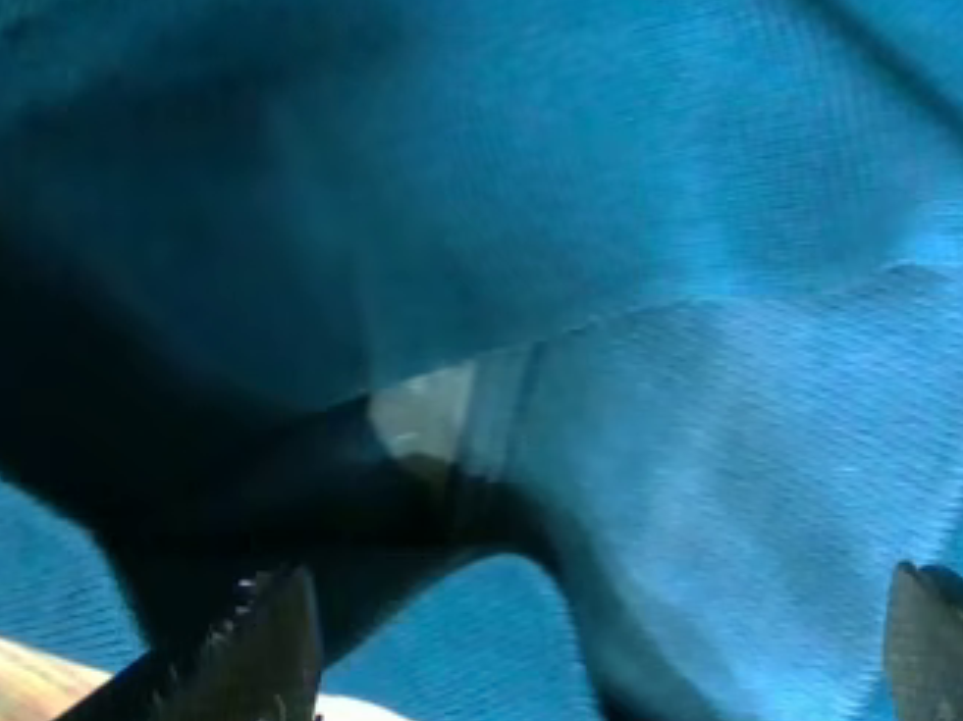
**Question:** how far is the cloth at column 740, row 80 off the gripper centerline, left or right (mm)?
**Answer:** 15 mm right

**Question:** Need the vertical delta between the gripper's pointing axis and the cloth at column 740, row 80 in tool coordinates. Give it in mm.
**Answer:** 41 mm up

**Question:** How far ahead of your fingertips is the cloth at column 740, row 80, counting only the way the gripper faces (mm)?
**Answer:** 49 mm

